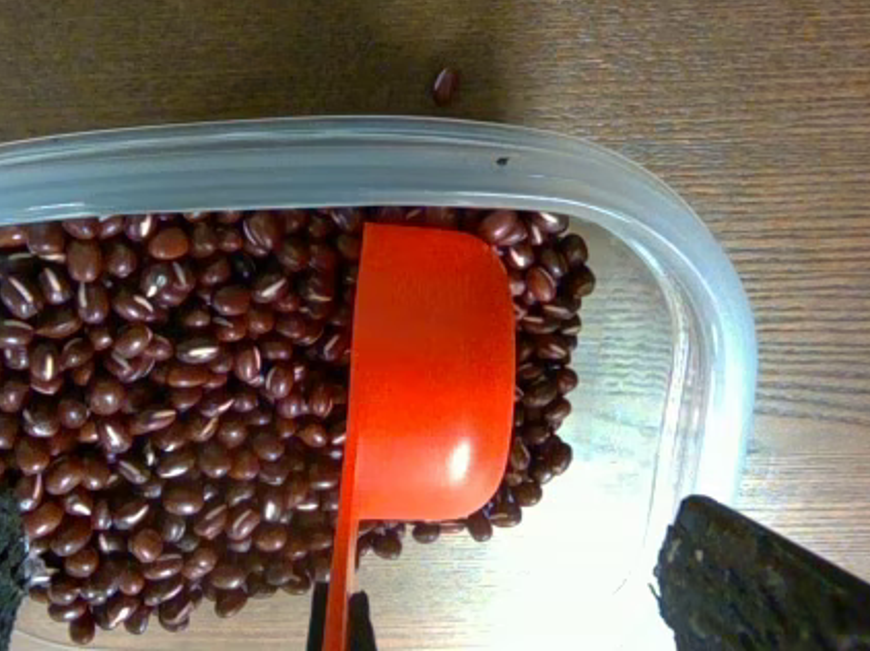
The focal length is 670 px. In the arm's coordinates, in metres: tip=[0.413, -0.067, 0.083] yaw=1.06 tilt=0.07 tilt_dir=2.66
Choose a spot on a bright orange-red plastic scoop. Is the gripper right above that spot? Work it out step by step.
Bright orange-red plastic scoop: pixel (433, 310)
Where the gripper would land: (353, 439)
Offset right in the image ≈ 0.013 m
Offset up in the image ≈ 0.020 m
Image right, in the arm's axes = (cos(yaw), sin(yaw)) = (cos(1.06), sin(1.06)) = (0.489, 0.872)
Image up, in the arm's axes = (-sin(yaw), cos(yaw)) = (-0.872, 0.489)
Move = offset right * image right + offset up * image up = 0.013 * (0.489, 0.872) + 0.020 * (-0.872, 0.489) = (-0.011, 0.021) m
Target = tip + move = (0.413, -0.067) + (-0.011, 0.021) = (0.402, -0.046) m
Distance to move = sqrt((-0.011)^2 + 0.021^2) = 0.024 m
Lined up (within 0.02 m)? 0.024 >= 0.02, so no
